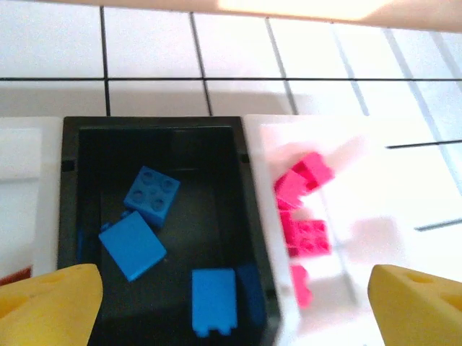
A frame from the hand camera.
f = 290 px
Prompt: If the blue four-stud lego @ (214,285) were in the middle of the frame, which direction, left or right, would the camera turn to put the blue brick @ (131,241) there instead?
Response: left

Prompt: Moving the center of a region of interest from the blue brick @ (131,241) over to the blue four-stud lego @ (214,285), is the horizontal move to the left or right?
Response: right

